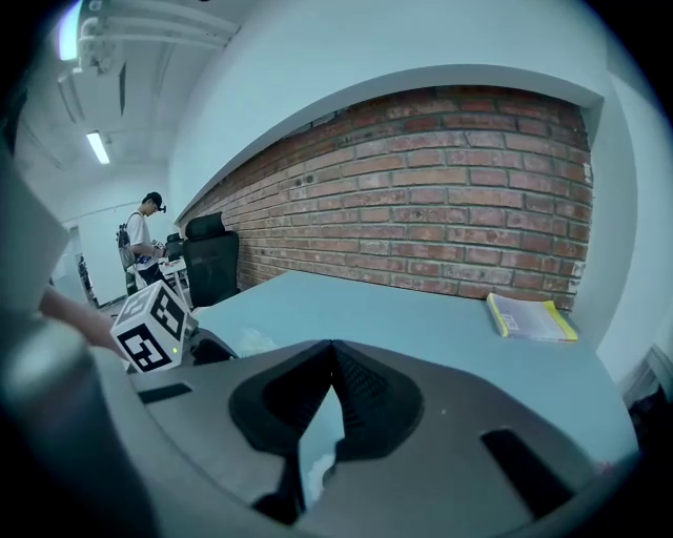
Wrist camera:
- camera-to-spot at pixel (240,178) distance: 92.8 centimetres
- depth at the spot at pixel (464,324): 33.3 centimetres
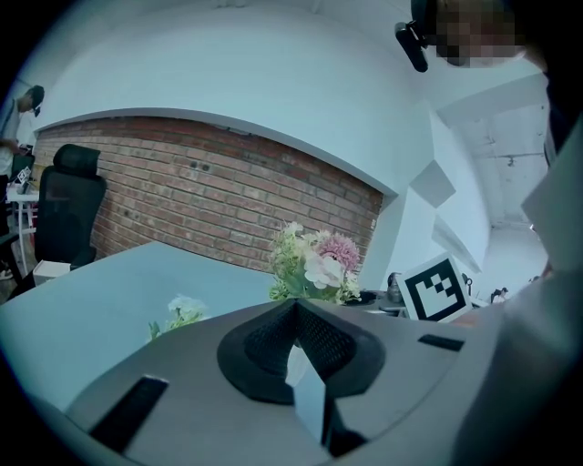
- camera-to-spot at pixel (312,216) distance: 75.0 centimetres
- depth at the spot at pixel (384,128): 64.3 centimetres
